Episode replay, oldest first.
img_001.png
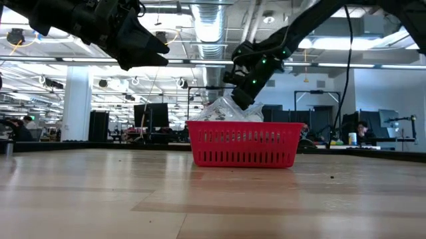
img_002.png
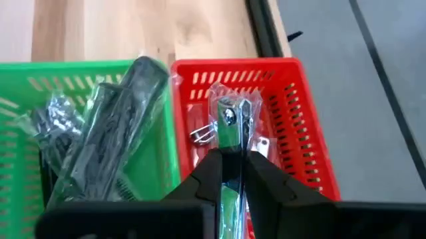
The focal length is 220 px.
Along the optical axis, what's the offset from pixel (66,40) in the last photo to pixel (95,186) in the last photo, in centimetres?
-6.1 centimeters
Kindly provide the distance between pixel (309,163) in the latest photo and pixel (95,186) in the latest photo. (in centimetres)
16.9 centimeters
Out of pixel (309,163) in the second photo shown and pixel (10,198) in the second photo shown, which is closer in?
Pixel (10,198) in the second photo shown
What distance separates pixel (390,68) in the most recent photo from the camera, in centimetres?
149.7 centimeters
